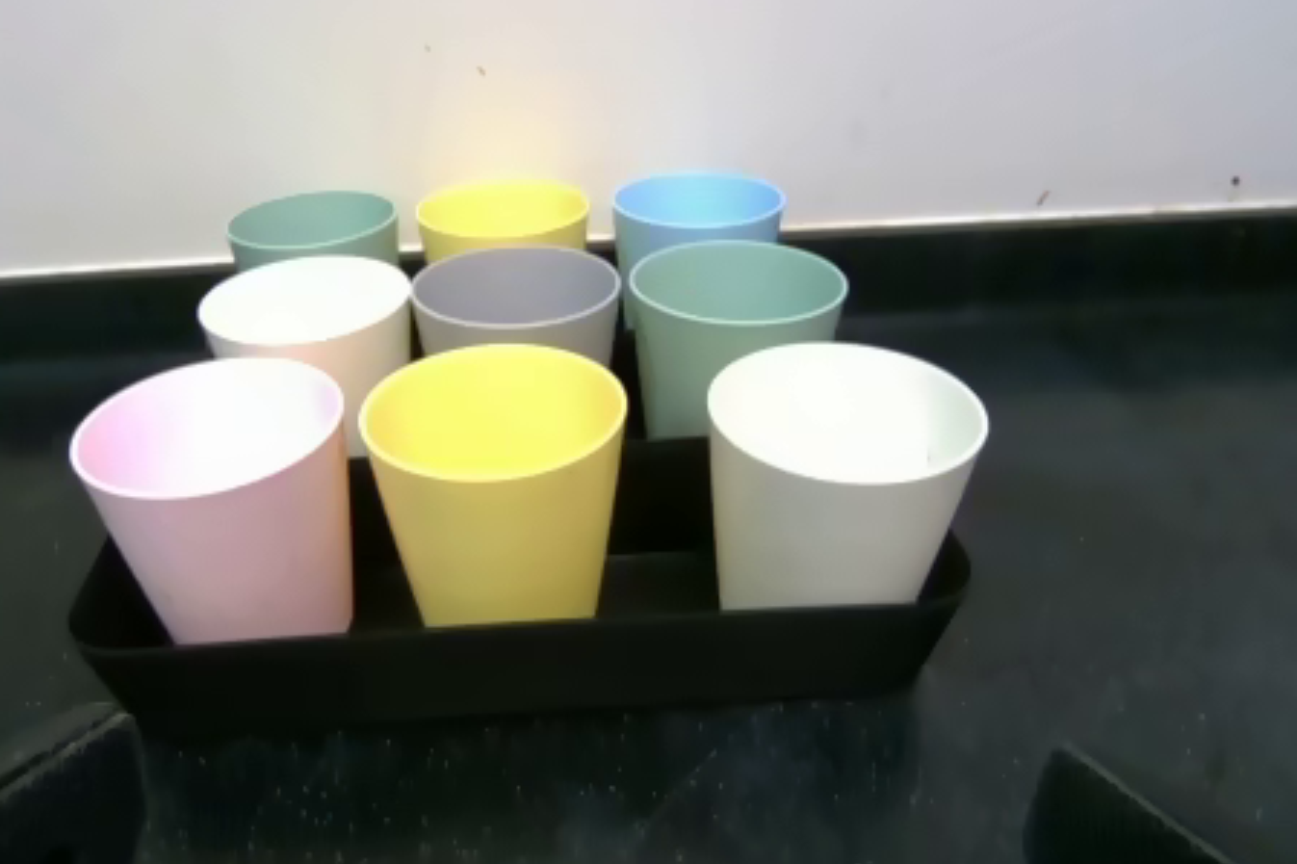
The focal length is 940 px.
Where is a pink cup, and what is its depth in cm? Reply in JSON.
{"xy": [206, 452], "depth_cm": 30.0}
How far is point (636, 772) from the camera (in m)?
0.272
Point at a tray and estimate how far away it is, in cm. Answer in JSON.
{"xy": [662, 651], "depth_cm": 27.2}
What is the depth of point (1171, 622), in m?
0.311
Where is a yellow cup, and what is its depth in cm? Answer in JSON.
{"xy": [489, 420], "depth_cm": 30.3}
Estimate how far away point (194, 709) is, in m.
0.277
